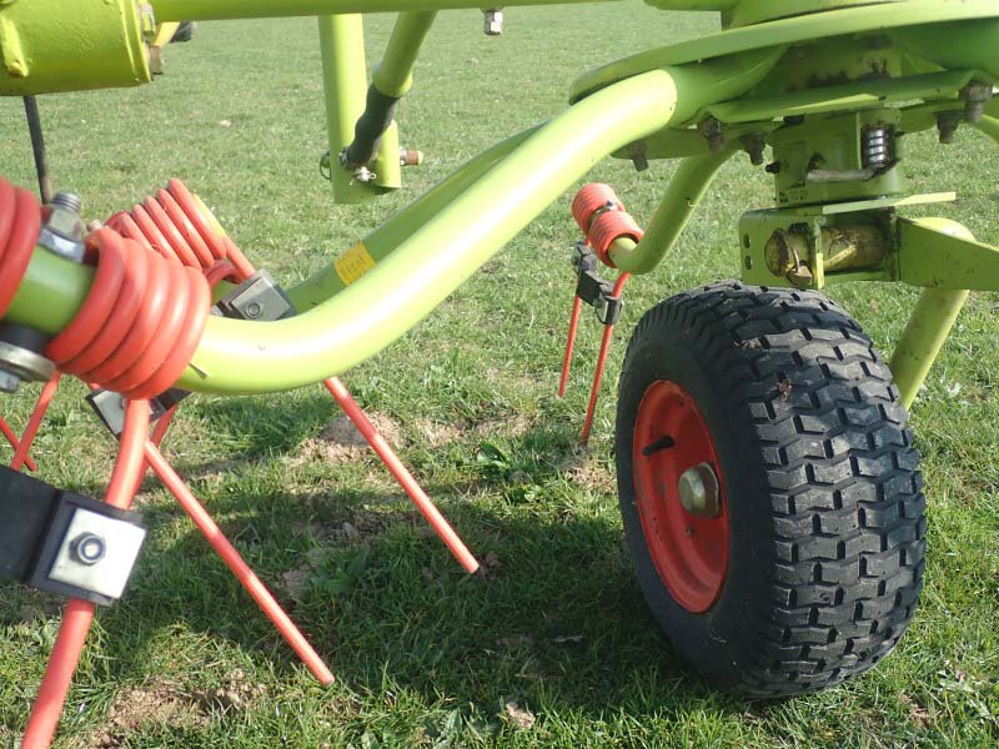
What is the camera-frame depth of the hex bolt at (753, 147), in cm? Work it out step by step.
Edge pixels: (754, 132), (754, 166)
Actual size across the line of sight ~ 3.1 cm
Size in pixels = 166 - 132 = 34 px
Focal length ~ 1100 px
Depth = focal length * actual size / size in pixels = 1100 * 3.1 / 34 = 100.3 cm
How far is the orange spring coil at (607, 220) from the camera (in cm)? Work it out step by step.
Edge pixels: (571, 203), (615, 265)
Actual size across the line of sight ~ 10.1 cm
Size in pixels = sqrt((615 - 571)**2 + (265 - 203)**2) = 76 px
Depth = focal length * actual size / size in pixels = 1100 * 10.1 / 76 = 146.2 cm
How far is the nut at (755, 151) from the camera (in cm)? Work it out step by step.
Edge pixels: (754, 133), (754, 166)
Actual size across the line of sight ~ 3.1 cm
Size in pixels = 166 - 133 = 33 px
Depth = focal length * actual size / size in pixels = 1100 * 3.1 / 33 = 103.3 cm
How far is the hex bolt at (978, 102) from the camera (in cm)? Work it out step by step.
Edge pixels: (977, 81), (977, 123)
Actual size across the line of sight ~ 2.8 cm
Size in pixels = 123 - 81 = 42 px
Depth = focal length * actual size / size in pixels = 1100 * 2.8 / 42 = 73.3 cm
